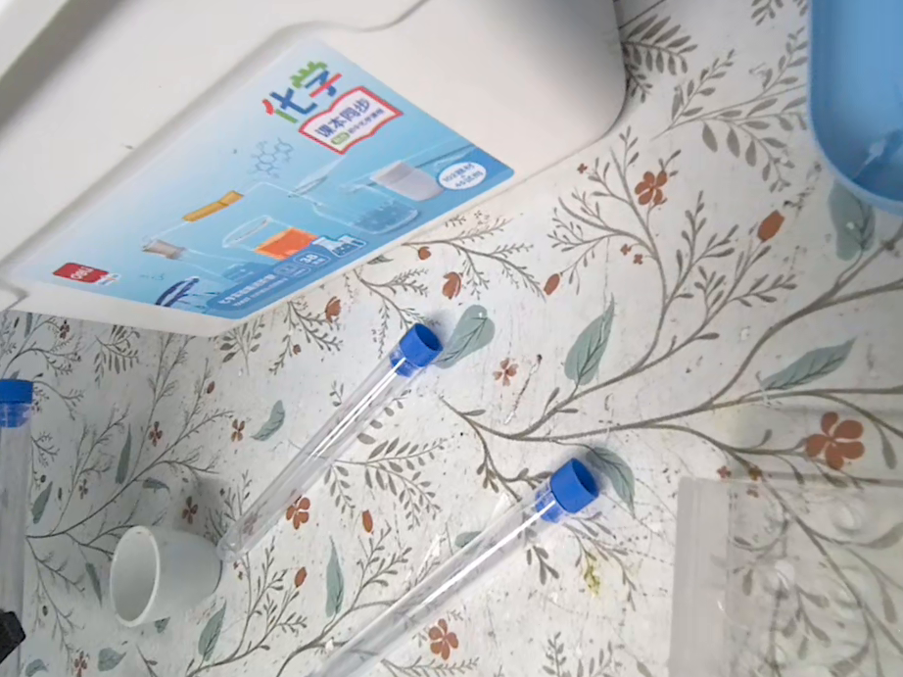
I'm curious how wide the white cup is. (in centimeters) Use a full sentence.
The true width of the white cup is 5.3 centimetres.
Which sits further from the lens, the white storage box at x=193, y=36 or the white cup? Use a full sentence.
Comparing the white storage box at x=193, y=36 and the white cup, the more distant object is the white cup.
